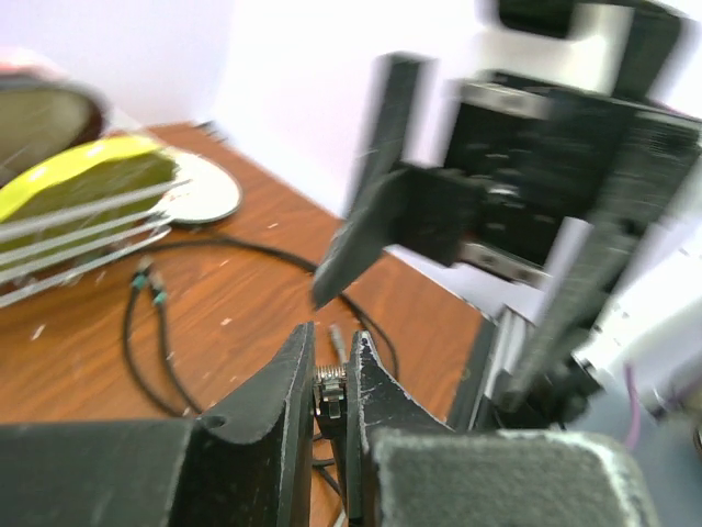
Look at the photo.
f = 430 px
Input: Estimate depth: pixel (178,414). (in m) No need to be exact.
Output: 0.40 meters
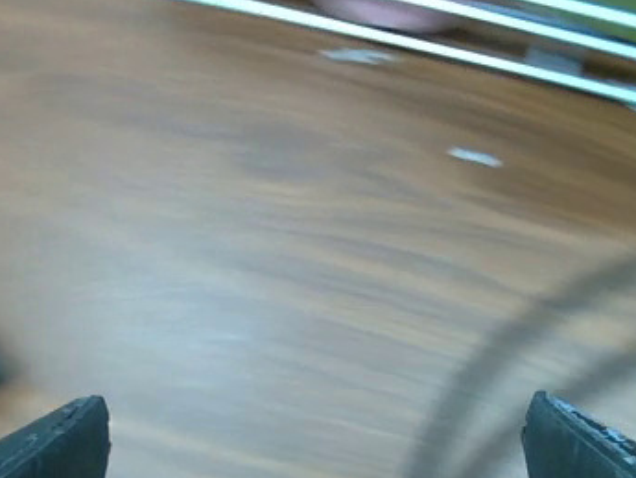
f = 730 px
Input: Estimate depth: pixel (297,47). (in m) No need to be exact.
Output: 0.35 meters
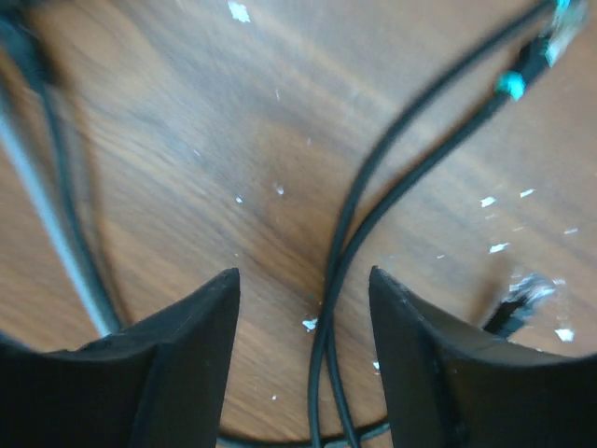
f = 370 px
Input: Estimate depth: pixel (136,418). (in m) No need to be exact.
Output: 0.06 meters
